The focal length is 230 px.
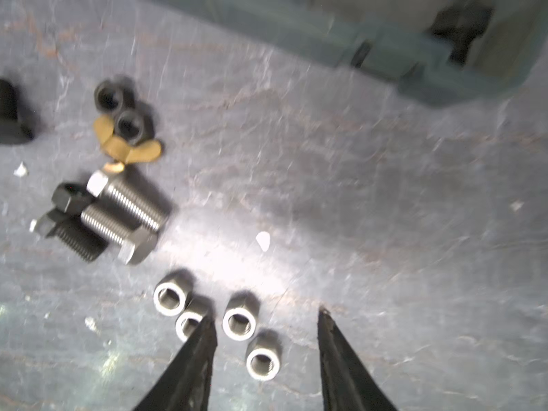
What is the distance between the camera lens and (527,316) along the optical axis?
173 mm

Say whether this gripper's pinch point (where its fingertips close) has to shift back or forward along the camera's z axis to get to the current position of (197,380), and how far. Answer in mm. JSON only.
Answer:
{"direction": "back", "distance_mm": 20}

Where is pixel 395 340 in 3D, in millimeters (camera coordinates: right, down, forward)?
(88, 92, 178)

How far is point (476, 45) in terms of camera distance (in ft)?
0.439

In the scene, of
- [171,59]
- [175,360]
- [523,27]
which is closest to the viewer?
[175,360]

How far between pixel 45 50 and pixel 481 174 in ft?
1.014

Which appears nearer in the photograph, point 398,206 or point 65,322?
point 398,206

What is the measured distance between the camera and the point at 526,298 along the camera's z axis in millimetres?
171

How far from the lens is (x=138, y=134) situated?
0.156 m

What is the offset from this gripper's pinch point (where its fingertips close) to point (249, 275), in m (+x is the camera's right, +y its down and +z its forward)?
(-0.017, 0.000, 0.078)

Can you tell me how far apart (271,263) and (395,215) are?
9.1 centimetres

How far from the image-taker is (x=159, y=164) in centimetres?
16.3

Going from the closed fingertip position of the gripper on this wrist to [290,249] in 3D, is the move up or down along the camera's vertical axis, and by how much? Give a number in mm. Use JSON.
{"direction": "up", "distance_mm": 19}

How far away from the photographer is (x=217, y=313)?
0.179 m

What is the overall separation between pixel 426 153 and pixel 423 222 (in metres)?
0.043

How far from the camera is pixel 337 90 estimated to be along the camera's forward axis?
0.152 meters

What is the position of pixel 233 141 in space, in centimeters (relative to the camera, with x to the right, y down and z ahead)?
(-2.9, -4.2, 15.9)

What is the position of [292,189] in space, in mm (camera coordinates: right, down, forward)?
(12, -10, 163)

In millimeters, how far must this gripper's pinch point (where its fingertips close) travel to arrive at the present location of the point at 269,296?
82

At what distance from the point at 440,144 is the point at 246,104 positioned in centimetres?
12.9

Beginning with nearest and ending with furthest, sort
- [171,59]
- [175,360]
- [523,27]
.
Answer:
[175,360] → [523,27] → [171,59]

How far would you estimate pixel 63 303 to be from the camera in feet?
0.597

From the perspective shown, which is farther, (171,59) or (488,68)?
(171,59)

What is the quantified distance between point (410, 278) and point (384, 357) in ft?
0.195

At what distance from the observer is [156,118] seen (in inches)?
6.20

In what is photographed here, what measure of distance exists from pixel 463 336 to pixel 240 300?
161 mm
